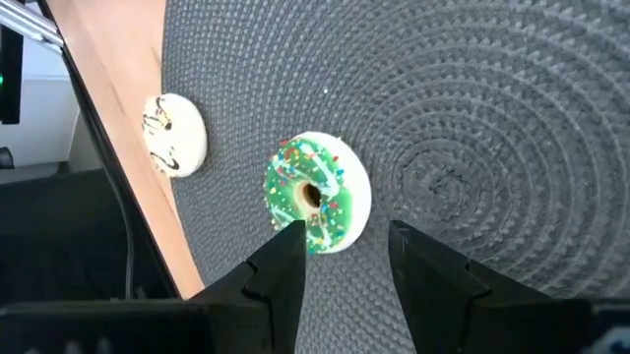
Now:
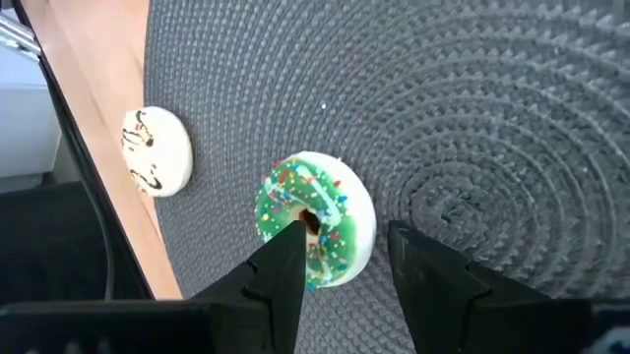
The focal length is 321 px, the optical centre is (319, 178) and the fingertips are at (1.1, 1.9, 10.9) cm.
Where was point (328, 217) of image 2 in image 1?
[327, 189]
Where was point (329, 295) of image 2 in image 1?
[330, 263]
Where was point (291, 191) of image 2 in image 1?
[296, 166]
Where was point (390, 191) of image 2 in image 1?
[384, 166]
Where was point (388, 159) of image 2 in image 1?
[382, 138]
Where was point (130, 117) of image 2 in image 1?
[150, 103]
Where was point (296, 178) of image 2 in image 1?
[300, 154]
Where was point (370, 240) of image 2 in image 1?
[365, 210]
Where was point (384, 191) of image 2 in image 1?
[379, 167]
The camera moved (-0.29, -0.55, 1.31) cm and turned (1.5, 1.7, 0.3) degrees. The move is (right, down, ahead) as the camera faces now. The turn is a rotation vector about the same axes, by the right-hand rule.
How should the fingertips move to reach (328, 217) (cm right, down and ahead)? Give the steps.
In image 1: (327, 189)
Lens distortion: small
Without the rotation = (327, 189) rotated by (-1.5, -1.7, -0.3) degrees = (318, 197)
Shift in y = 197 - 217 = -20 px
Pixels from centre = 197 - 178 = 19 px
Depth = (focal length * move down - pixels from centre * move ahead) / shift = (321 * (-0.55) - 19 * 1.31) / (-20) = (-176.55 - 24.89) / (-20) = -201.44 / (-20) = 10.1 cm
Right of the camera = (x - centre x) * depth / focal length = (328 - 319) * 10.1 / 321 = 0.3 cm
Down from the camera = (y - centre y) * depth / focal length = (217 - 178) * 10.1 / 321 = 1.2 cm
From the fingertips = (right, down, depth) - fingertips = (0.3, 1.2, 10.1) - (1.1, 1.9, 10.9) = (-0.8, -0.7, -0.8) cm
Is that point where the fingertips would close? yes
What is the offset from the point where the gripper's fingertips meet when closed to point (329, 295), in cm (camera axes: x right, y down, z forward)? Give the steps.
In image 1: (330, 263)
Lens distortion: small
Without the rotation = (330, 263) rotated by (-1.5, -1.7, -0.3) degrees = (321, 272)
Shift in y = 272 - 295 = -23 px
Pixels from centre = 272 - 178 = 94 px
Depth = (focal length * move down - pixels from centre * move ahead) / shift = (321 * (-0.55) - 94 * 1.31) / (-23) = (-176.55 - 123.14) / (-23) = -299.69 / (-23) = 13.0 cm
Right of the camera = (x - centre x) * depth / focal length = (329 - 319) * 13.0 / 321 = 0.4 cm
Down from the camera = (y - centre y) * depth / focal length = (295 - 178) * 13.0 / 321 = 4.7 cm
From the fingertips = (right, down, depth) - fingertips = (0.4, 4.7, 13.0) - (1.1, 1.9, 10.9) = (-0.7, 2.8, 2.1) cm
Is that point where the fingertips would close? no
